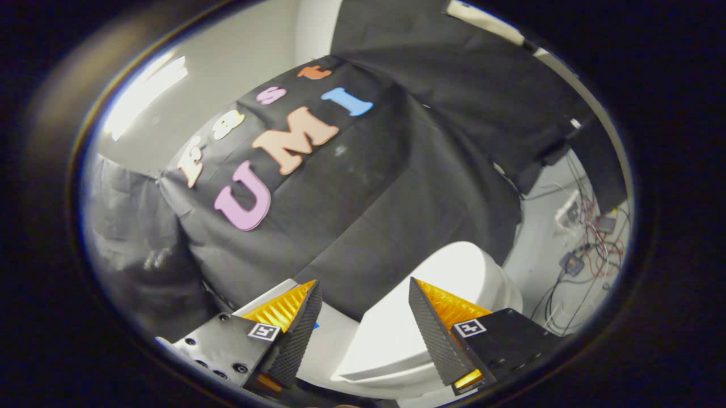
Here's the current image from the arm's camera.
Input: I'd like to know which is nearer the camera: the surface at (341,338) or the surface at (376,163).
Output: The closer one is the surface at (341,338).
Input: How far away from the viewer does the surface at (219,276) sit? [inches]
Output: Around 24.6 inches.
Input: Let me know the depth of the surface at (432,154). [inches]
Output: 33.7 inches.
Input: Report the depth value at the surface at (473,135). [inches]
Output: Somewhere near 32.5 inches.
Input: distance camera the surface at (250,257)
[inches]
Output: Somewhere near 27.1 inches.
